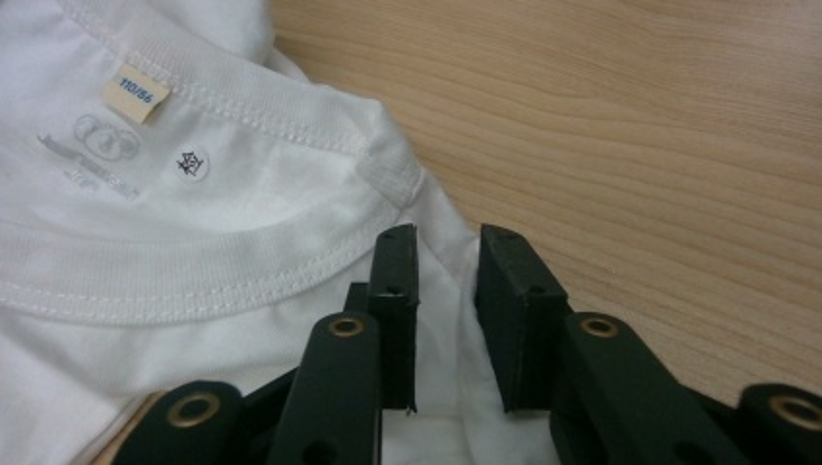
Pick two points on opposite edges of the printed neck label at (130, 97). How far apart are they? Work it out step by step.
Real size ≈ 1.5 cm
Edge pixels: (120, 113), (145, 76)
Apparent size = √((145 - 120)² + (113 - 76)²) = 45 px
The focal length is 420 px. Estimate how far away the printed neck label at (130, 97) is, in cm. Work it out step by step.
Distance = focal length × real size / apparent size = 420 × 1.5 / 45 = 14.0 cm
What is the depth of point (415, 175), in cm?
12.1
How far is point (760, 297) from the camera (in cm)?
11.2
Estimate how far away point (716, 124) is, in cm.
14.4
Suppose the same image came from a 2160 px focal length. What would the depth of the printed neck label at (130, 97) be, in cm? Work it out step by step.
Distance = focal length × real size / apparent size = 2160 × 1.5 / 45 = 72.0 cm
